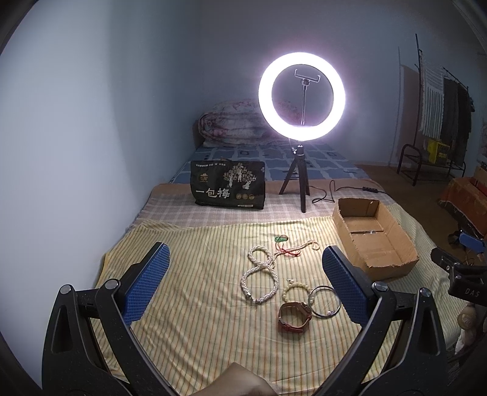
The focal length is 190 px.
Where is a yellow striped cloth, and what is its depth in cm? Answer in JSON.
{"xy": [198, 304], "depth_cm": 29.9}
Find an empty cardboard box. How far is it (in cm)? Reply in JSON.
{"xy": [373, 240], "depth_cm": 40.5}
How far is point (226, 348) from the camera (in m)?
0.23
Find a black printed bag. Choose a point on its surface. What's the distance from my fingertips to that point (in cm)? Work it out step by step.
Where the fingertips would meet: at (243, 241), depth ≈ 13.1 cm
Black printed bag: at (228, 189), depth ≈ 56.8 cm
Ahead = object depth - fingertip depth = 56.8 - 13.1 = 43.7 cm
Right of the fingertips ≈ -4.6 cm
Down from the fingertips ≈ -4.4 cm
Straight-line distance = √(ahead² + right² + down²) = √(43.7² + (-4.6)² + (-4.4)²) = 44.2 cm
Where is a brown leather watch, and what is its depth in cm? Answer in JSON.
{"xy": [294, 316], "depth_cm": 27.2}
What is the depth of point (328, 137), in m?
1.74
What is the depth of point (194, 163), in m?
0.57
